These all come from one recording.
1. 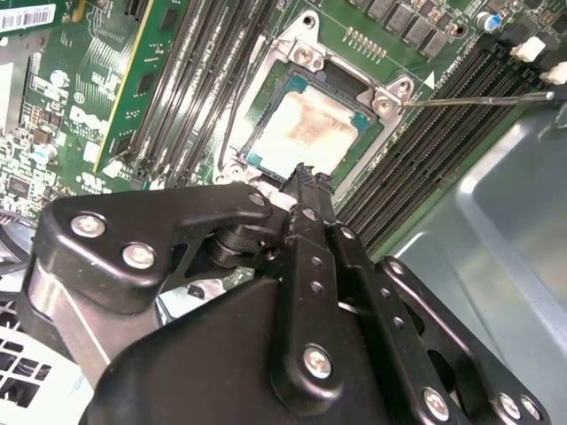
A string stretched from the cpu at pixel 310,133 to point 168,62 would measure 7.5 cm.
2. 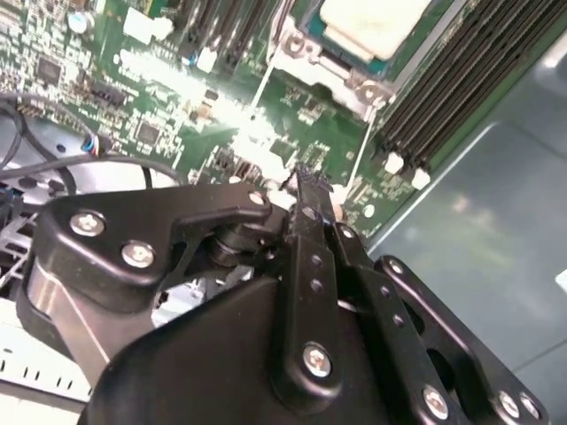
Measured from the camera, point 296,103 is 19.6 cm away.
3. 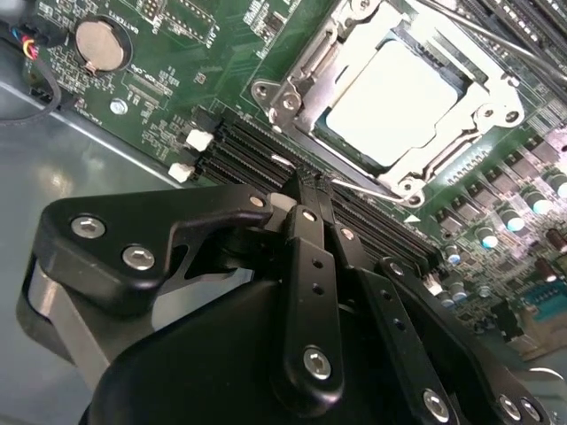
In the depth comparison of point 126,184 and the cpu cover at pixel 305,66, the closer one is the cpu cover at pixel 305,66.
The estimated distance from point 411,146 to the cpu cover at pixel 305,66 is 5.9 cm.
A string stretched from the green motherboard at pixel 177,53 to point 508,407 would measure 16.3 cm.
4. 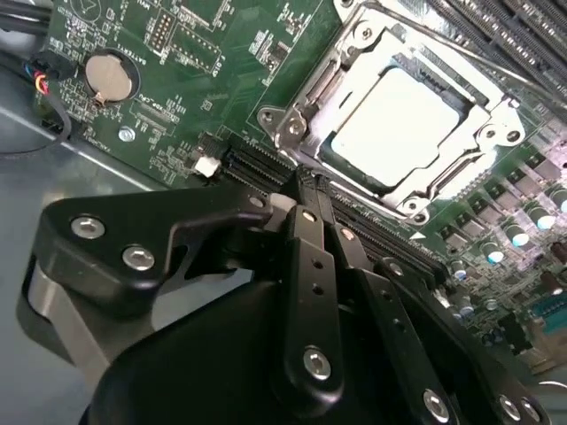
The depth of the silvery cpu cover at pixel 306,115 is 15.3 cm.
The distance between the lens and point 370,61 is 13.5 cm.
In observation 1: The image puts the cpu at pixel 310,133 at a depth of 17.8 cm.
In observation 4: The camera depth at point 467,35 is 13.2 cm.
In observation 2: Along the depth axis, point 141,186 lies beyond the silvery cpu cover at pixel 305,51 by 6.7 cm.
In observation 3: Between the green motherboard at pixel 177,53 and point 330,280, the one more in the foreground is point 330,280.
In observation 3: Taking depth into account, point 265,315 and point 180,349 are 2.2 cm apart.
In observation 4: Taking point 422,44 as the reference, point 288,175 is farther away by 3.9 cm.
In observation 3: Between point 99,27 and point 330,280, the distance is 13.6 cm.
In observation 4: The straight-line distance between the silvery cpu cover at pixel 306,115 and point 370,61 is 3.4 cm.
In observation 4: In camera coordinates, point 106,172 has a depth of 17.1 cm.
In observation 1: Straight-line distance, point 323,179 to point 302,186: 1.5 cm.
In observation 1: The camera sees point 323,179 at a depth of 16.1 cm.
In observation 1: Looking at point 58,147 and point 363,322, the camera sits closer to point 363,322.
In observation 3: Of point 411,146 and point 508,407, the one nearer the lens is point 508,407.
